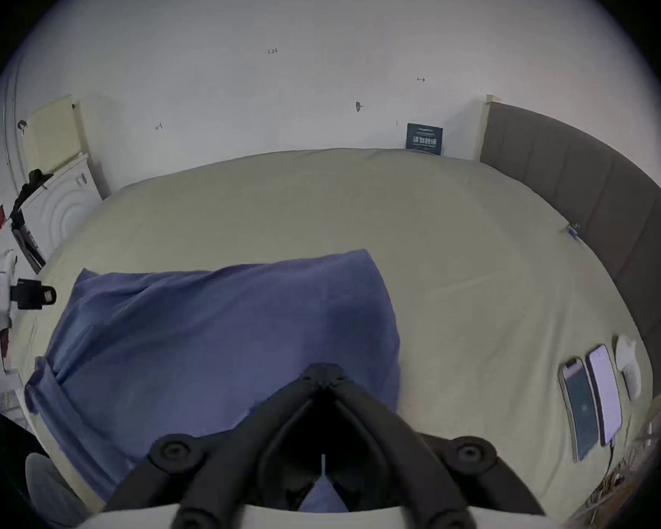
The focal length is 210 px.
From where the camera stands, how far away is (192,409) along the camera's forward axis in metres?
0.134

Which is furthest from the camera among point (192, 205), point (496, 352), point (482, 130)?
point (482, 130)

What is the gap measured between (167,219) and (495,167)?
1.127m

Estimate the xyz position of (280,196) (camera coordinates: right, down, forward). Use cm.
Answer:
(-10.7, -14.6, 44.0)

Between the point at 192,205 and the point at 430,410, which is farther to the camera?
the point at 192,205

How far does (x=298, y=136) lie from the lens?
820 mm

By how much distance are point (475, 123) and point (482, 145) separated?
11.6 centimetres

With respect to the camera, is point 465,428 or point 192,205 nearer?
point 465,428

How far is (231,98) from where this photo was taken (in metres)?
0.675

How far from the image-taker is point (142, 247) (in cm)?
33.1

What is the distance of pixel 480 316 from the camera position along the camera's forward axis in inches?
8.39

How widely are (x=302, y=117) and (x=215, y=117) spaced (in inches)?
15.82

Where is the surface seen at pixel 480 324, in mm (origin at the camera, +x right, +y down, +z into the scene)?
(177, 69, 205)

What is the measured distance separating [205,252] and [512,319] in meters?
0.454

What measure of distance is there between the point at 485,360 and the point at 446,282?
0.111 meters

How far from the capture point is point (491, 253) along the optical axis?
288 mm

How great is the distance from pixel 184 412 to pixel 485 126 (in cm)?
124.5

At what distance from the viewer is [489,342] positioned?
7.38 inches

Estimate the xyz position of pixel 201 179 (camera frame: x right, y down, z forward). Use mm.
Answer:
(-458, -309, 638)

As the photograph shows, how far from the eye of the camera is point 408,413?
5.91 inches

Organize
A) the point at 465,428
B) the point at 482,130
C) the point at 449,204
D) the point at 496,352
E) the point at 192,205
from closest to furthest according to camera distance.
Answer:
1. the point at 465,428
2. the point at 496,352
3. the point at 449,204
4. the point at 192,205
5. the point at 482,130

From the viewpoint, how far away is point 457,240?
12.33 inches

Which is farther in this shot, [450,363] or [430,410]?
[450,363]
